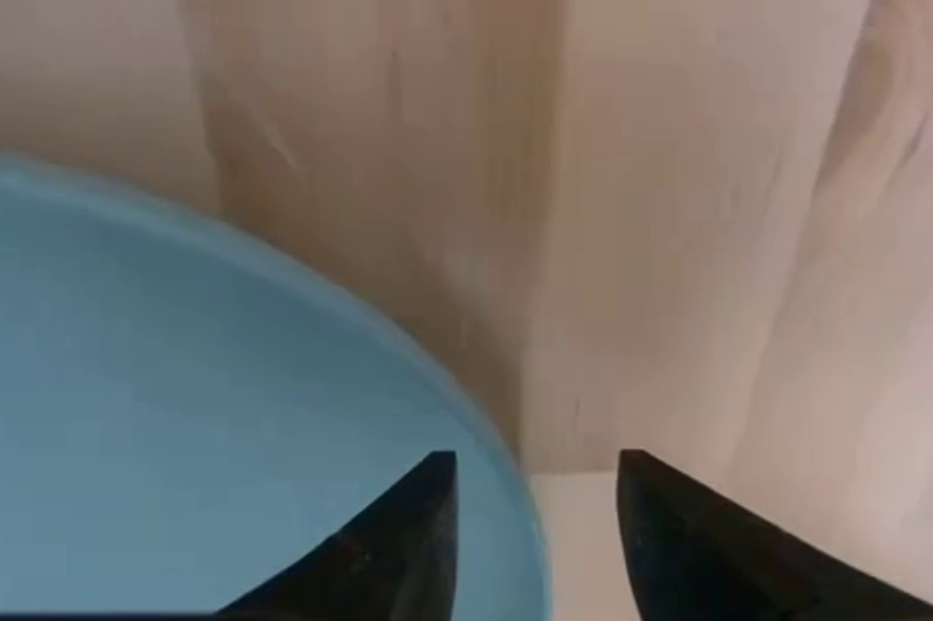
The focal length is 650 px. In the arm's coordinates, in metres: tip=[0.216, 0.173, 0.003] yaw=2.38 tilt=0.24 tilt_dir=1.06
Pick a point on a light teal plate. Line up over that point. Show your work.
Light teal plate: pixel (134, 407)
Where the gripper would land: (538, 437)
Offset right in the picture ≈ -0.066 m
Offset up in the picture ≈ 0.011 m
Picture right, in the arm's axes = (cos(yaw), sin(yaw)) = (cos(2.38), sin(2.38)) = (-0.724, 0.690)
Picture up, in the arm's axes = (-sin(yaw), cos(yaw)) = (-0.690, -0.724)
Move = offset right × picture right + offset up × picture up = -0.066 × (-0.724, 0.690) + 0.011 × (-0.690, -0.724) = (0.040, -0.054) m
New position = tip + move = (0.216, 0.173) + (0.040, -0.054) = (0.256, 0.119) m
Length of the move = √(0.040² + (-0.054)²) = 0.067 m
Lined up already (within 0.02 m)? 0.067 ≥ 0.02, so no
